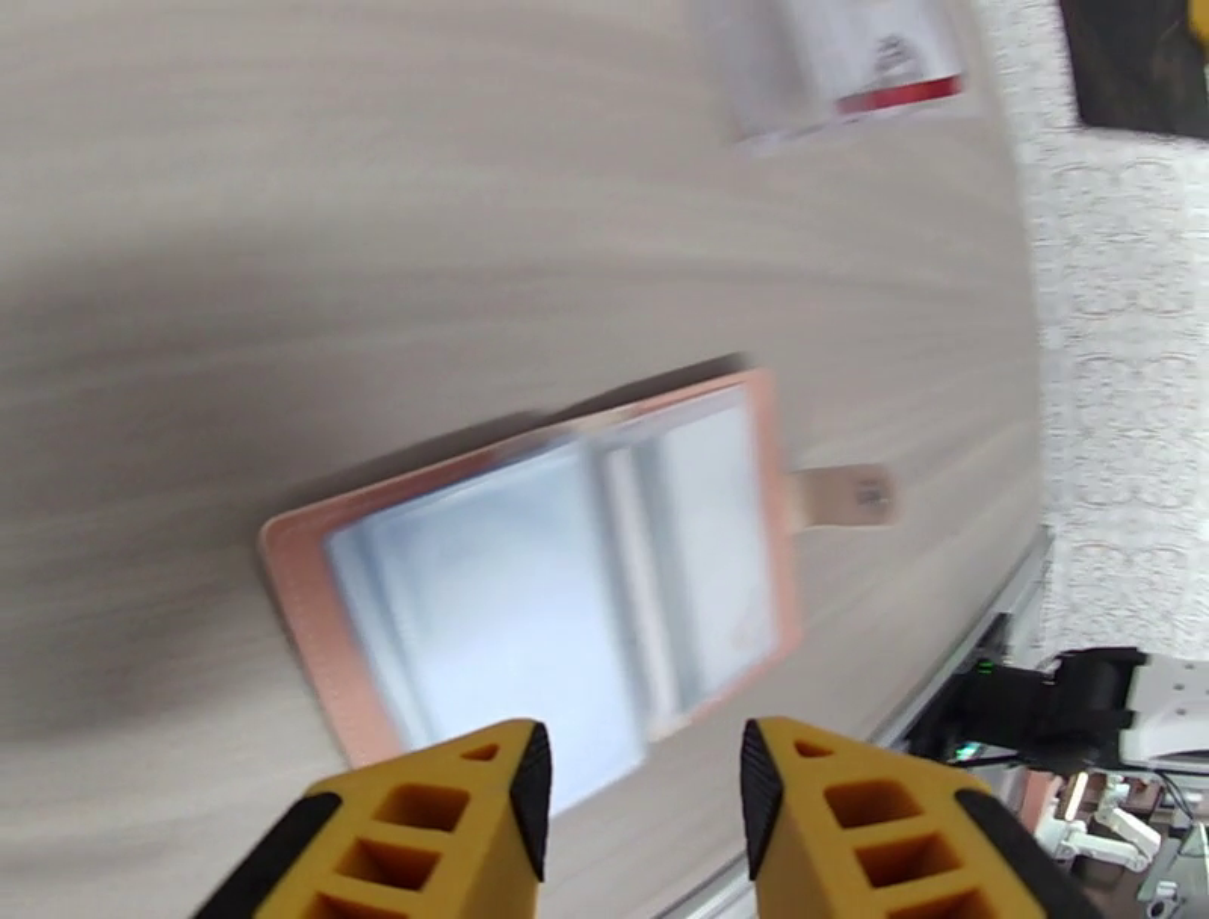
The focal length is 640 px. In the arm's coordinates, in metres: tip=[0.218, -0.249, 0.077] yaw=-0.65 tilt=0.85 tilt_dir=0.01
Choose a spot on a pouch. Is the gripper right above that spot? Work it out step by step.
Pouch: at (847, 59)
Going straight down, the gripper lands at: (457, 661)
Error right in the picture ≈ 0.137 m
Error up in the picture ≈ 0.201 m
Picture right, in the arm's axes = (cos(yaw), sin(yaw)) = (cos(-0.65), sin(-0.65)) = (0.796, -0.605)
Picture up, in the arm's axes = (-sin(yaw), cos(yaw)) = (0.605, 0.796)
Move = error right × picture right + error up × picture up = 0.137 × (0.796, -0.605) + 0.201 × (0.605, 0.796) = (0.231, 0.077) m
Goal = tip + move = (0.218, -0.249) + (0.231, 0.077) = (0.449, -0.172) m
Distance to move = √(0.231² + 0.077²) = 0.243 m
Lined up (within 0.02 m)? 0.243 ≥ 0.02, so no
